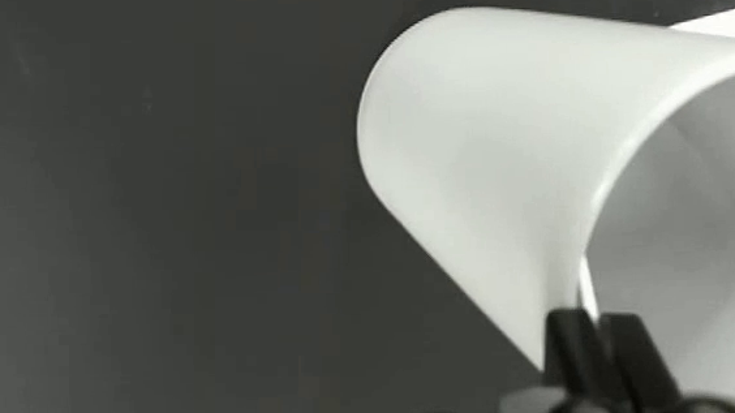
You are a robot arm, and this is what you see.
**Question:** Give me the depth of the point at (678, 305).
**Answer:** 0.224 m

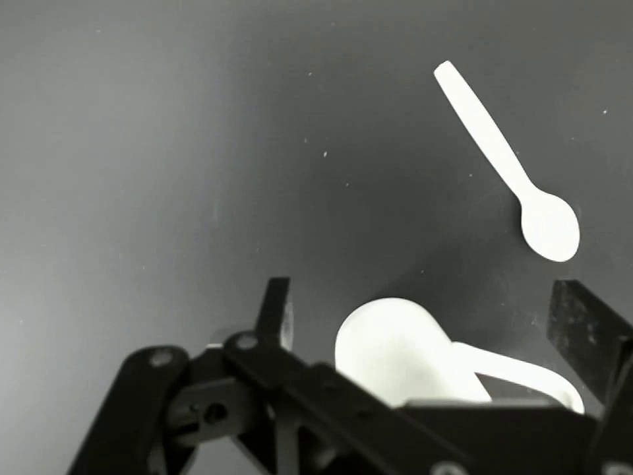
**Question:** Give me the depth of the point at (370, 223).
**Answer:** 0.287 m

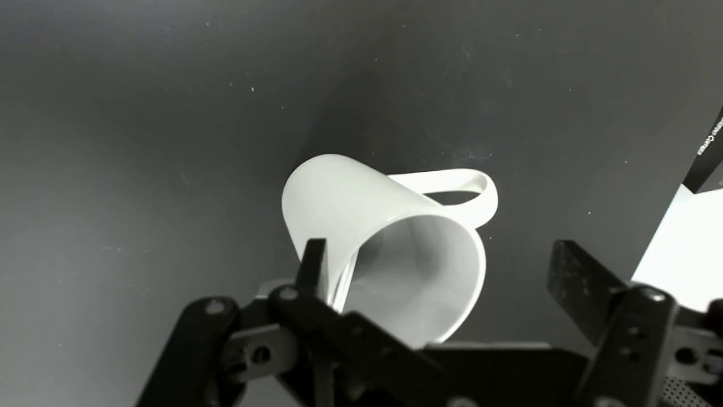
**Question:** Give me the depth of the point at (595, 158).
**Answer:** 0.402 m

